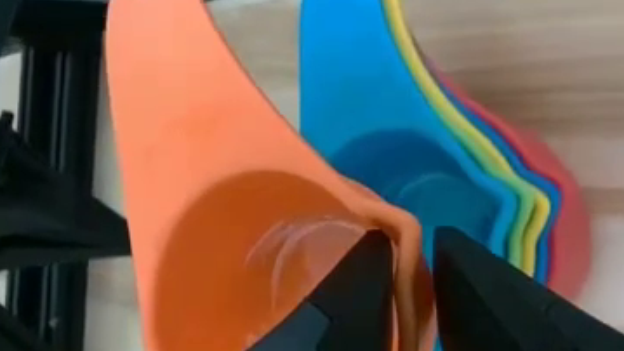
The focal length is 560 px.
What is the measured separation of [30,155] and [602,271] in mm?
233

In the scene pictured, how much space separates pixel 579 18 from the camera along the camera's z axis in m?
0.179

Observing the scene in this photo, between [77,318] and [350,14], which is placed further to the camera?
[77,318]

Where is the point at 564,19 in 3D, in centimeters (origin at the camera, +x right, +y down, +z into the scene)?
(8.6, -5.3, 18.3)

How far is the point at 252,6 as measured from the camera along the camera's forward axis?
290mm

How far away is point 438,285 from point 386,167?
78 millimetres

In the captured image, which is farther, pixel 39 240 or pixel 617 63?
pixel 39 240

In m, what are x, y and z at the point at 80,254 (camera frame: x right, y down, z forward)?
(-0.103, 0.035, 0.264)

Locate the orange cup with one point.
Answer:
(205, 237)

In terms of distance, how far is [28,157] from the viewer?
252 mm

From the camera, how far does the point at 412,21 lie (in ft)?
0.733

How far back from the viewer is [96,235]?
0.262 metres

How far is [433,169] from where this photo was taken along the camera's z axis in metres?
0.163

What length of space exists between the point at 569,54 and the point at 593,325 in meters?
0.141

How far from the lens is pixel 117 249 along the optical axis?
0.270 m

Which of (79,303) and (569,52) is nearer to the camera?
(569,52)

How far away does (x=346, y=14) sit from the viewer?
17.0 cm
